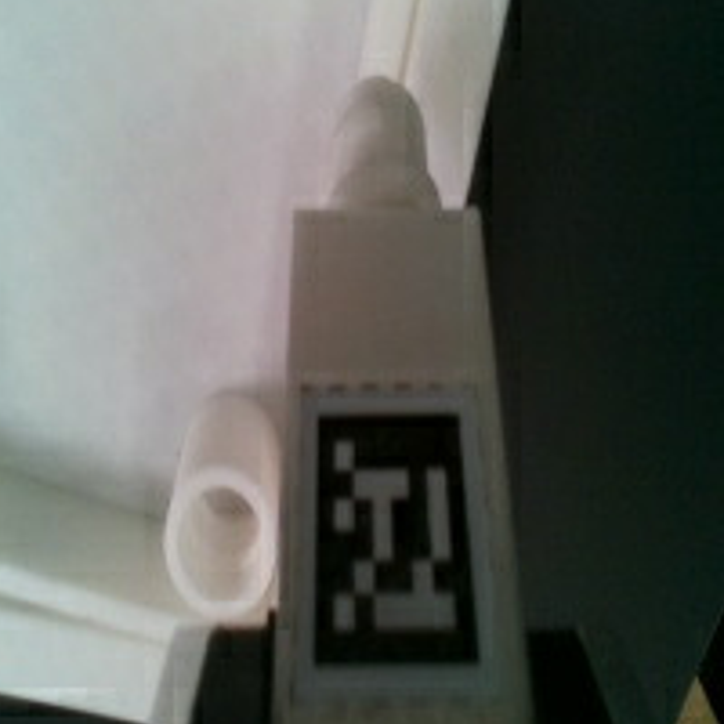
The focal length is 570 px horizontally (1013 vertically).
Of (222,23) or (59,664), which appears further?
(59,664)

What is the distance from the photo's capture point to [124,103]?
15.9 centimetres

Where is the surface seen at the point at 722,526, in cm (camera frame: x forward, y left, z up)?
(21.9, -13.6, -3.5)

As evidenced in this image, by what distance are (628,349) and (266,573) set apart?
12.8cm

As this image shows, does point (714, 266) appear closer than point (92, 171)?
No

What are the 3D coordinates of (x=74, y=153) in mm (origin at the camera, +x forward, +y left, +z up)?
(161, 81, 33)

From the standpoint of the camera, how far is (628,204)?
181 millimetres

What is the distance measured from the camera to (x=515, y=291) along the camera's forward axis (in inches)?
7.33

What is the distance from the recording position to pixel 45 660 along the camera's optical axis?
17.7 centimetres

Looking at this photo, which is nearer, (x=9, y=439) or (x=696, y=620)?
(x=9, y=439)

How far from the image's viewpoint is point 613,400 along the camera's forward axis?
0.200 meters

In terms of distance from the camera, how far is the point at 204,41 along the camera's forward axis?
0.513ft

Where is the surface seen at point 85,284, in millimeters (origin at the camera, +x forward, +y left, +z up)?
(172, 84, 13)

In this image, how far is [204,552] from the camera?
0.592 ft

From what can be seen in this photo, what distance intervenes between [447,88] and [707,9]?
85mm

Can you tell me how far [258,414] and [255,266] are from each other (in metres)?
0.028

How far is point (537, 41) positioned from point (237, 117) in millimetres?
87

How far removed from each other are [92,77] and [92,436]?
0.066 m

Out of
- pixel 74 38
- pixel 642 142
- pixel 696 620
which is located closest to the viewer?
pixel 74 38

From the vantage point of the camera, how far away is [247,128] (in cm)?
16.4

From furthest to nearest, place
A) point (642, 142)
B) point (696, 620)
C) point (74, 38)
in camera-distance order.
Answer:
point (696, 620), point (642, 142), point (74, 38)

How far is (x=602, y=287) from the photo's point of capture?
0.617ft

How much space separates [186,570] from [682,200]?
6.55 inches
